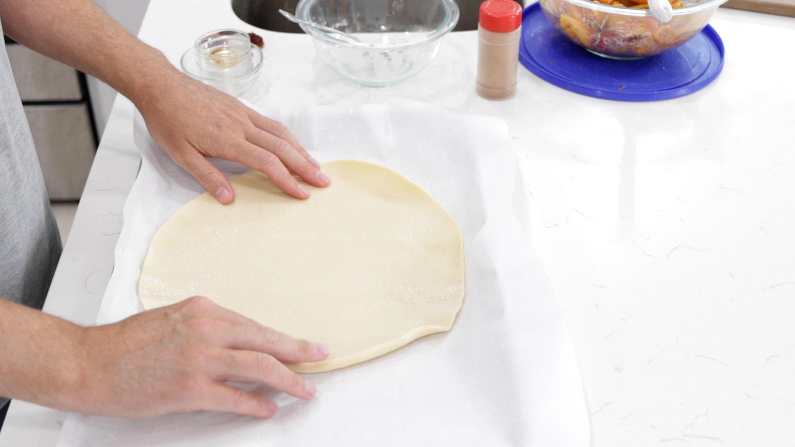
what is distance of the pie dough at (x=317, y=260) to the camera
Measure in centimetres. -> ~92.3 centimetres
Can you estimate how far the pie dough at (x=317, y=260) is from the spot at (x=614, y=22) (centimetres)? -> ~40.0 centimetres
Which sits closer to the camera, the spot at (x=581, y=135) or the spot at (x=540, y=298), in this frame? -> the spot at (x=540, y=298)
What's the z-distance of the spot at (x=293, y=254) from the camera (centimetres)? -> ~92.9 centimetres
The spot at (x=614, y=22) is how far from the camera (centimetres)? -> ~106.2 centimetres
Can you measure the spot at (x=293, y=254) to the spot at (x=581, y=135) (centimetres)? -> ~32.6 centimetres
